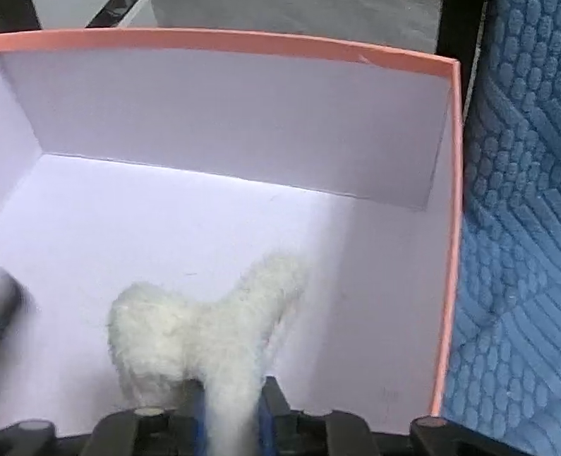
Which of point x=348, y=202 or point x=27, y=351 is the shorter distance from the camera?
Weighing point x=348, y=202 against point x=27, y=351 for camera distance, the nearer is point x=27, y=351.
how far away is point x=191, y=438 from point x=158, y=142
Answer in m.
Between point x=158, y=142 and point x=191, y=438, the distance is 0.297 meters.
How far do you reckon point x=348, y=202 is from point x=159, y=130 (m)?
Measured point to point, point x=348, y=202 and point x=159, y=130 are 0.138 meters apart.
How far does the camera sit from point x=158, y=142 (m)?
Point x=158, y=142 lies at roughly 0.364 meters from the camera.
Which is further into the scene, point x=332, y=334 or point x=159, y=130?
For point x=332, y=334 versus point x=159, y=130, the deeper object is point x=159, y=130.
